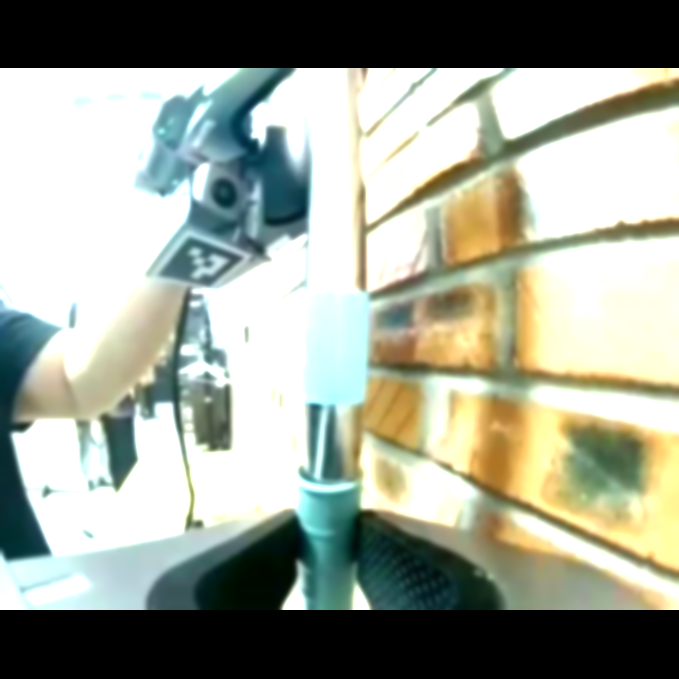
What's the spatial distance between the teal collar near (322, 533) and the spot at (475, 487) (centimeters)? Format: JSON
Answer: {"result_cm": 9.0}
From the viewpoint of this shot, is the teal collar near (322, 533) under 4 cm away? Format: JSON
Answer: {"result": false}
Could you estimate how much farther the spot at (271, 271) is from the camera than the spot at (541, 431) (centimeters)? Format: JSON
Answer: {"result_cm": 57.2}
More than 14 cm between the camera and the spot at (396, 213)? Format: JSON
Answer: {"result": true}
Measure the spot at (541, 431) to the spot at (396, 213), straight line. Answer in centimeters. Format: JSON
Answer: {"result_cm": 18.3}
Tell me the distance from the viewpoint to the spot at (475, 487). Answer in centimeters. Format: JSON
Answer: {"result_cm": 11.3}
